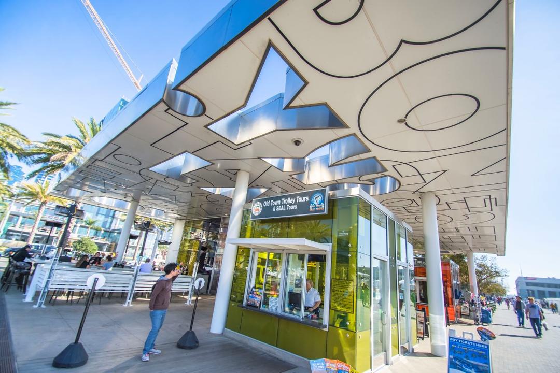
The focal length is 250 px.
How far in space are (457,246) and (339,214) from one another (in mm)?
22049

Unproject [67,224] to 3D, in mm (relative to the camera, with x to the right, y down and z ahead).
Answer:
(-10029, 1796, 11836)

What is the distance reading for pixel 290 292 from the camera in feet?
22.0

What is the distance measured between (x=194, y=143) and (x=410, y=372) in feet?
29.0

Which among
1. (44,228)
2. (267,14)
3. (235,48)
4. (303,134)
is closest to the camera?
(267,14)

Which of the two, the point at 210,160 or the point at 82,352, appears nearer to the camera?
the point at 82,352

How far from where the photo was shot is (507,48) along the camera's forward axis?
12.2 feet

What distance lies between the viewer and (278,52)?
4.32 m

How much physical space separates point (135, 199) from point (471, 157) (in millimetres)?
20191

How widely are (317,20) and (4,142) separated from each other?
18.9 metres

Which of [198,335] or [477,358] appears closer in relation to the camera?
[477,358]

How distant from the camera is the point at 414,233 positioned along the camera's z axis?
20.0 metres

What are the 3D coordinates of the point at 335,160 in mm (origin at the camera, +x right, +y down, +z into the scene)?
(1882, -875, 8562)

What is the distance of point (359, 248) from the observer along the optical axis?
5.95 meters

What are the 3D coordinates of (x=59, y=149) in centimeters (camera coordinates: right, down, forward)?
(-1426, -240, 1623)

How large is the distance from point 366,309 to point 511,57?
18.1ft

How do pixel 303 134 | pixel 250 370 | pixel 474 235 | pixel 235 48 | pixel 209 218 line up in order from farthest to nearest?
pixel 209 218 > pixel 474 235 > pixel 303 134 > pixel 250 370 > pixel 235 48

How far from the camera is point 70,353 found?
436 cm

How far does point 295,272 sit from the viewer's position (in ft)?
22.4

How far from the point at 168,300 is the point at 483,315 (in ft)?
66.2

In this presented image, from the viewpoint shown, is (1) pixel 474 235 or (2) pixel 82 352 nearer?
(2) pixel 82 352

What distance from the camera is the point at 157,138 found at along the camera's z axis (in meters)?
8.06

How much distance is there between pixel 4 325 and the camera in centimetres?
575
